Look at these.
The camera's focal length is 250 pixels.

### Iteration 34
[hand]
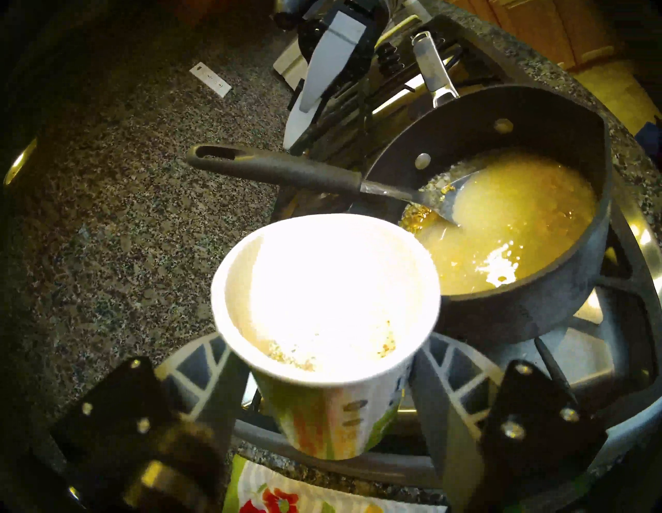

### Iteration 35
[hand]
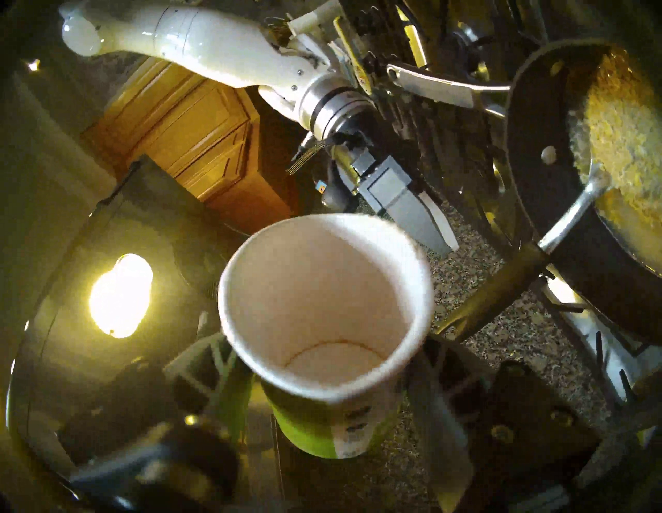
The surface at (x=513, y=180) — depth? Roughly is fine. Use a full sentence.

The distance between the camera and the surface at (x=513, y=180) comes out to 15 cm.

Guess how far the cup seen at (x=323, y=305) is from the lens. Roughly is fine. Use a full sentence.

The camera depth at the cup seen at (x=323, y=305) is 13 cm.

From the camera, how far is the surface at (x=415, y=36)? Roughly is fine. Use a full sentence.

The z-distance from the camera to the surface at (x=415, y=36) is 33 cm.

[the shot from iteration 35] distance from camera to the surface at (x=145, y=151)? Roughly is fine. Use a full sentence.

The surface at (x=145, y=151) lies at roughly 142 cm from the camera.

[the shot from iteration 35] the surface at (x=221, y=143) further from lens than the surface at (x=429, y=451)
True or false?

True

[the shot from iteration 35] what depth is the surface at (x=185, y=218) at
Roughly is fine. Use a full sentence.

In camera coordinates, the surface at (x=185, y=218) has a depth of 69 cm.

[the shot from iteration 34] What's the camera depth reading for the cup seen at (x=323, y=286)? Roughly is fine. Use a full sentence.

Measured from the camera, the cup seen at (x=323, y=286) is 13 cm away.

